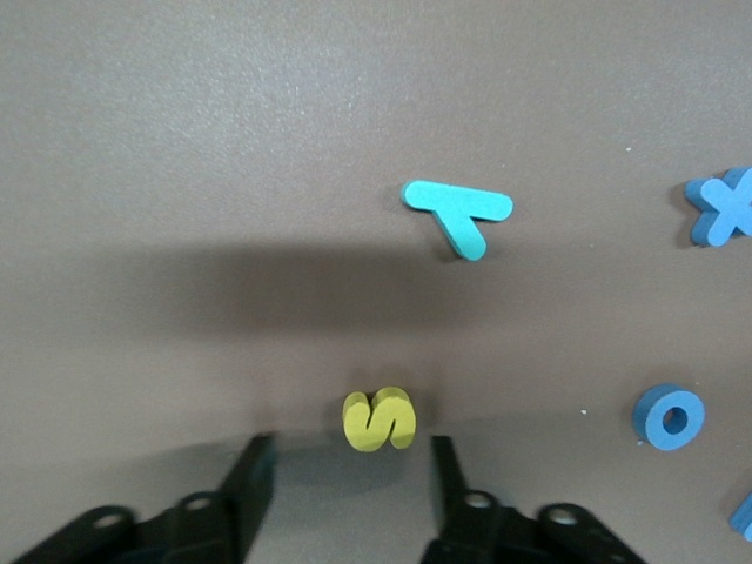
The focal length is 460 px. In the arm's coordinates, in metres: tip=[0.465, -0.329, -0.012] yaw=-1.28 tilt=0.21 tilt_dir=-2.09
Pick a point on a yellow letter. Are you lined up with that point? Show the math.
Yellow letter: pixel (390, 416)
Spot straight below the gripper: (351, 459)
Error right in the picture ≈ 0.014 m
Error up in the picture ≈ 0.022 m
Picture right, in the arm's axes = (cos(yaw), sin(yaw)) = (cos(-1.28), sin(-1.28)) = (0.287, -0.958)
Picture up, in the arm's axes = (-sin(yaw), cos(yaw)) = (0.958, 0.287)
Move = error right * picture right + error up * picture up = 0.014 * (0.287, -0.958) + 0.022 * (0.958, 0.287) = (0.025, -0.007) m
Goal = tip + move = (0.465, -0.329) + (0.025, -0.007) = (0.490, -0.336) m
Distance to move = sqrt(0.025^2 + (-0.007)^2) = 0.026 m
Lined up (within 0.02 m)? 0.026 >= 0.02, so no
